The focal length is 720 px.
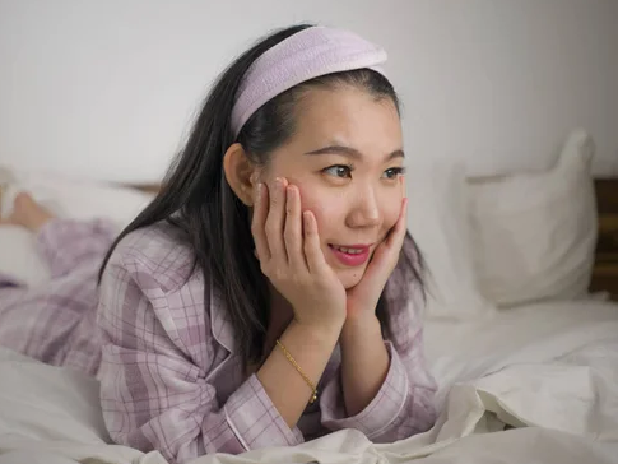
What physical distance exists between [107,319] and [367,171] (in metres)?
0.40

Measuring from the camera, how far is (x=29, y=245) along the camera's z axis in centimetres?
163

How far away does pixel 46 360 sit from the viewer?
1.32m

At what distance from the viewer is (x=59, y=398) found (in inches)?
40.2

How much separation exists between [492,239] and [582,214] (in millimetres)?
240

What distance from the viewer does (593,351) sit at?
1064mm

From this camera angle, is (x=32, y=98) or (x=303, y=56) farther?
(x=32, y=98)

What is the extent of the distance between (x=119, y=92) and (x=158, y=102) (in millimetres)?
109

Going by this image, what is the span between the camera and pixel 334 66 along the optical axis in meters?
0.92

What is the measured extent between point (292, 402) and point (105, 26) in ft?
4.37

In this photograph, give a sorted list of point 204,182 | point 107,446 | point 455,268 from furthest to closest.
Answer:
point 455,268
point 204,182
point 107,446

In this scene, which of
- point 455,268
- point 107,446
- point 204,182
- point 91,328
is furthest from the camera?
point 455,268

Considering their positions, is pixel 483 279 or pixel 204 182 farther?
pixel 483 279

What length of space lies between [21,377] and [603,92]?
5.37 feet

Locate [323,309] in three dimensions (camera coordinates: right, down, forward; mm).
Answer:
(18, 97, 913)

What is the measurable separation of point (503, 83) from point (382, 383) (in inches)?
46.8

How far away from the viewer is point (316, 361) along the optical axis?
3.03ft

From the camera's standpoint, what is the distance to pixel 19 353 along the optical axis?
1.28 metres

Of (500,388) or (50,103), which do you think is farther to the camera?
(50,103)

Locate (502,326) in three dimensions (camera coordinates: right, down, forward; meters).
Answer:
(0.41, 0.20, 1.54)

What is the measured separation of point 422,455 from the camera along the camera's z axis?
0.88 meters

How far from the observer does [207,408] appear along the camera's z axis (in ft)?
3.08

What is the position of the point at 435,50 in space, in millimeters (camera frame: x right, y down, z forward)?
(330, -476, 1913)
